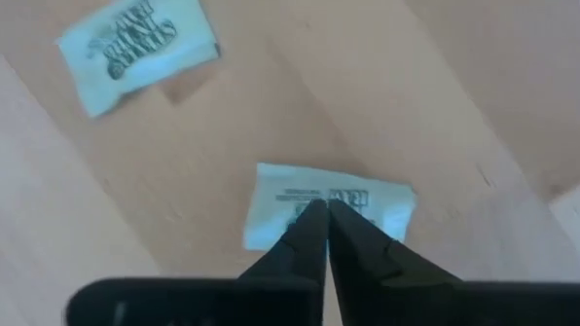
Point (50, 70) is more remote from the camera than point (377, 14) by 2 centimeters.
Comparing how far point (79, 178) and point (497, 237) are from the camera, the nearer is point (497, 237).
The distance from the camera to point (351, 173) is 11 centimeters.
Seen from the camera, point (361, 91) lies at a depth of 11 centimeters.
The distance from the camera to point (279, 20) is 12 centimeters.
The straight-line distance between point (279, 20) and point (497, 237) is 11 centimeters.
